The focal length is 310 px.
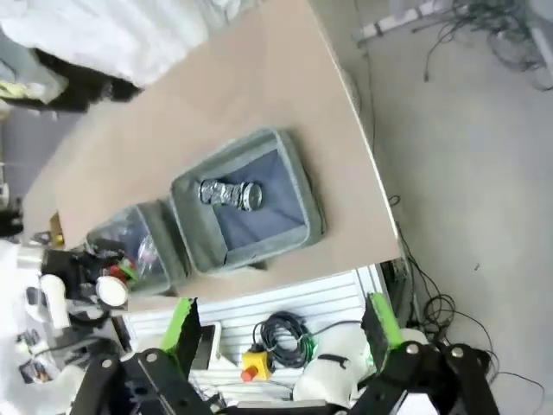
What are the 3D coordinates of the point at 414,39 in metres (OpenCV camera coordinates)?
(0.647, -0.819, 1.212)

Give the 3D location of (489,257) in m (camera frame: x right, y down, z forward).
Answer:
(0.954, 0.197, 1.165)

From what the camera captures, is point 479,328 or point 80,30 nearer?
point 80,30

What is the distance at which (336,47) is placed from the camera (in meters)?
1.385

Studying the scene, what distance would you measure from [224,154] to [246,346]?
58.8cm

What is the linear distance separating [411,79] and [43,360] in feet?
9.947

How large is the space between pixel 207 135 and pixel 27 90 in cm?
100.1

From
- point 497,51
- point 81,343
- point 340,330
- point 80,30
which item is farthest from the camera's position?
point 81,343

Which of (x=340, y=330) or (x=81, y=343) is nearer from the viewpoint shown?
(x=340, y=330)

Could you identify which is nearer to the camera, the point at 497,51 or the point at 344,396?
the point at 344,396

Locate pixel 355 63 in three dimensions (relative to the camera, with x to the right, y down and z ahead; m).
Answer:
(0.379, -0.721, 1.355)

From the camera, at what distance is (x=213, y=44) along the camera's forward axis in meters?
0.662

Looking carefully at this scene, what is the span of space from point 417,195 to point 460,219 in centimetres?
22.7

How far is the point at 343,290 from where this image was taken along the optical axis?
73.3cm

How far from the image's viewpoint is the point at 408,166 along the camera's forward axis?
130.7cm

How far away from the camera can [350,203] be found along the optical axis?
1.865 ft

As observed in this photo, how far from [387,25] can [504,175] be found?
34.84 inches

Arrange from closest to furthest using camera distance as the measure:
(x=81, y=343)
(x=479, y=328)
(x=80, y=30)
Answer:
(x=80, y=30) < (x=479, y=328) < (x=81, y=343)

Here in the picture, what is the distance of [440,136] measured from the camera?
1225 mm

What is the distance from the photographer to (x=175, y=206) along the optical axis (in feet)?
2.146

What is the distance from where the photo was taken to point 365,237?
0.562m

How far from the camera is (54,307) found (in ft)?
1.160

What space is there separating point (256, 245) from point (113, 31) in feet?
1.894
